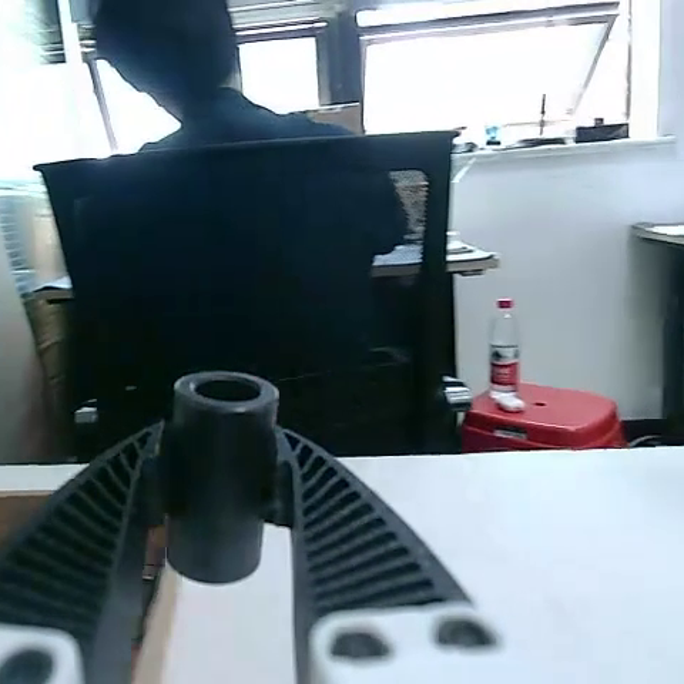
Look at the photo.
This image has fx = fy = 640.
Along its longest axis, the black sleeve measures 41 mm.
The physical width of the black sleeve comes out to 22 mm.
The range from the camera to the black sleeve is 117 mm.
